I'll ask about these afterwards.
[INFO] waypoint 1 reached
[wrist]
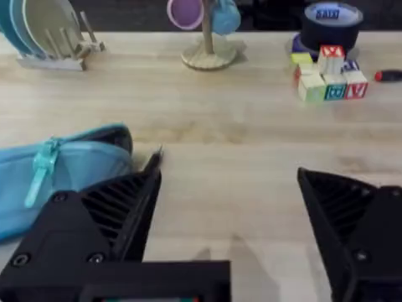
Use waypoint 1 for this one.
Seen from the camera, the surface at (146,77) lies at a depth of 52 centimetres.
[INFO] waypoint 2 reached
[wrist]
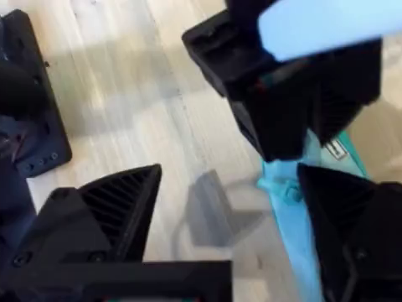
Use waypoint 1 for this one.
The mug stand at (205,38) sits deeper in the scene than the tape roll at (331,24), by 7 centimetres.
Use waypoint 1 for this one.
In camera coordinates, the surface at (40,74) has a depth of 55 centimetres.
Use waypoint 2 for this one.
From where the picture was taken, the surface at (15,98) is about 34 centimetres away.
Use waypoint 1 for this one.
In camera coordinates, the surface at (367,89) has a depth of 46 centimetres.
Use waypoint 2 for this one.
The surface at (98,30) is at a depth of 37 centimetres.
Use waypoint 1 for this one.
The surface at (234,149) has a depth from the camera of 39 centimetres.
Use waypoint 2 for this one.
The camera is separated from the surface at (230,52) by 13 centimetres.
